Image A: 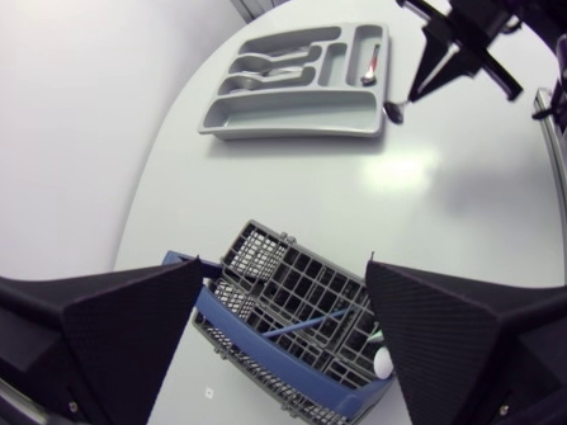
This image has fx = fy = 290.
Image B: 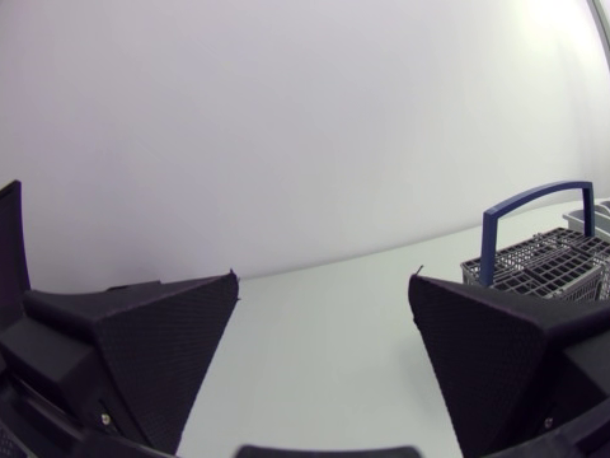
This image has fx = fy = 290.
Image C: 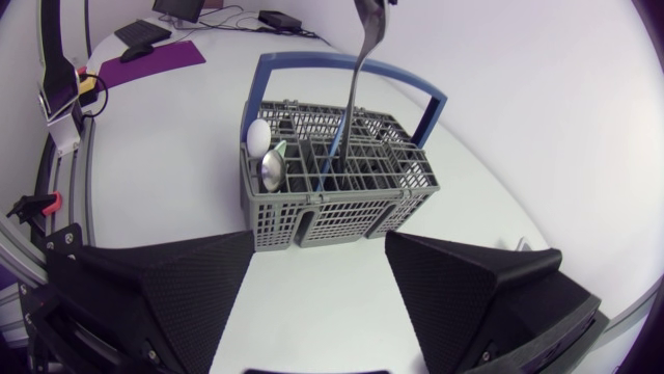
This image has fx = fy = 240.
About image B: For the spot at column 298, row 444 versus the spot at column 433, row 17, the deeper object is the spot at column 433, row 17.
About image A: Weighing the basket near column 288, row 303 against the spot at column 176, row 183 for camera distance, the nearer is the basket near column 288, row 303.
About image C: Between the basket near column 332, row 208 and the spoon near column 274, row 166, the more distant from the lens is the basket.
